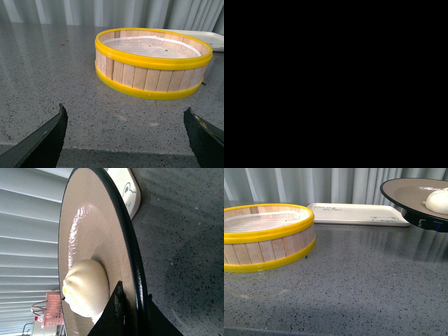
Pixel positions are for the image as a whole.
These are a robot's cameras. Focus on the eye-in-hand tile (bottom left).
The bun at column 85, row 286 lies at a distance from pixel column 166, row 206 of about 157 millimetres.
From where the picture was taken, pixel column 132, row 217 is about 280 millimetres away.
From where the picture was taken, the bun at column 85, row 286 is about 134 millimetres away.
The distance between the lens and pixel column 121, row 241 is 72 millimetres.
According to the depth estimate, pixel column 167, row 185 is 201 millimetres from the camera.
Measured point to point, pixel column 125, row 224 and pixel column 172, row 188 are 165 millimetres apart.
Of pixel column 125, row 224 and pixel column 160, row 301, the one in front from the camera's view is pixel column 125, row 224.
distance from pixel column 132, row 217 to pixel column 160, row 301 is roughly 167 millimetres
